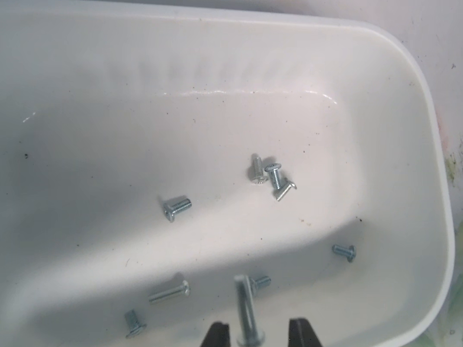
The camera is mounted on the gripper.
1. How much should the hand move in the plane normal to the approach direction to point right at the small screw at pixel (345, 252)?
2.5 in right, then 2.8 in down
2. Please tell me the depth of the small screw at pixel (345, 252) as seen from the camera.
~8.6 in
